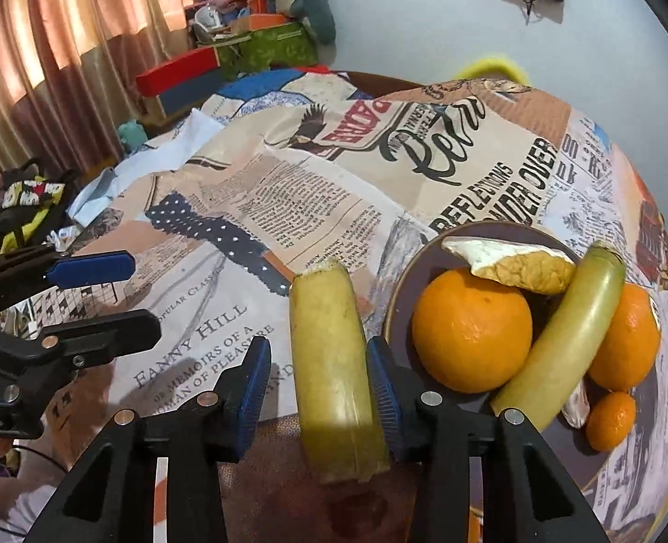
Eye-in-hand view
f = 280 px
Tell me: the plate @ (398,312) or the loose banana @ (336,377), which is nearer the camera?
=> The loose banana.
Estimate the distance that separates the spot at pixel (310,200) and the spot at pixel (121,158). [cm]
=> 163.5 centimeters.
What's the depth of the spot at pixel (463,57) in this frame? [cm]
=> 92.5 centimeters.
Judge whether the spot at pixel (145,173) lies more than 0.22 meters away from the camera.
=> Yes.
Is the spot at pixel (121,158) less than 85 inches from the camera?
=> Yes.
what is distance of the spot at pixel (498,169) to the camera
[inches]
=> 11.4 inches.
